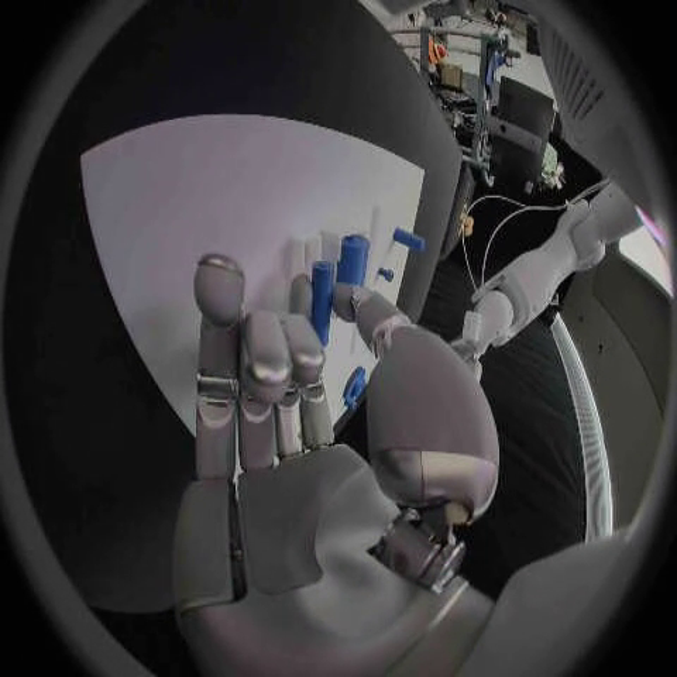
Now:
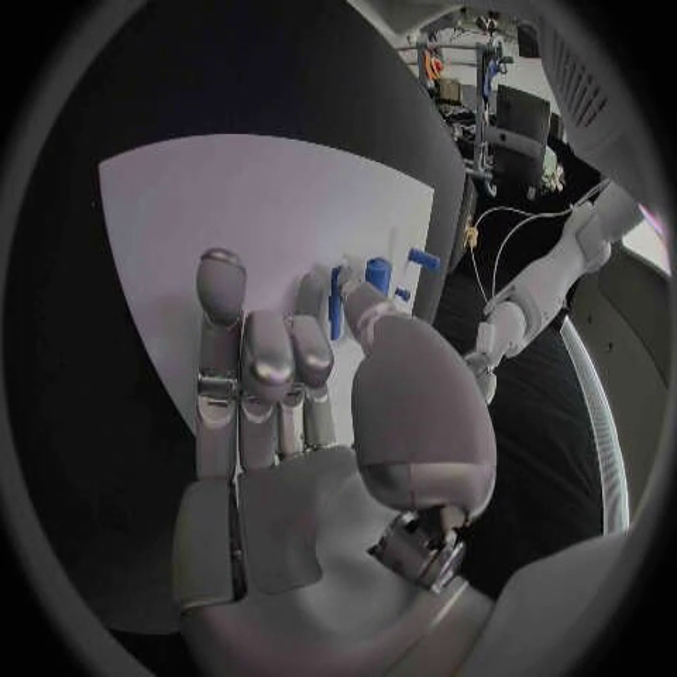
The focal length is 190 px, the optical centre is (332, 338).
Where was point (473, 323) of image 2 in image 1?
[460, 310]
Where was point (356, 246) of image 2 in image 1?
[336, 225]
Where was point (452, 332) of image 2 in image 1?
[439, 317]
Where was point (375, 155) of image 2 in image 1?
[364, 136]
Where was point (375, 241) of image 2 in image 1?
[361, 220]
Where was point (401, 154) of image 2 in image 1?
[391, 136]
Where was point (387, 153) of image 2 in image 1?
[376, 133]
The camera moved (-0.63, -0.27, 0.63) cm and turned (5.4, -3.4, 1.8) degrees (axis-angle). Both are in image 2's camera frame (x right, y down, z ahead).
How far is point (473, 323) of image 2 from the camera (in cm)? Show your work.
In image 1: (460, 310)
Lens distortion: too large to triangulate
Depth ≈ 159.3 cm
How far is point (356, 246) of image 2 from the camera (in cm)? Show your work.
In image 1: (336, 225)
Lens distortion: too large to triangulate
Depth ≈ 16.1 cm
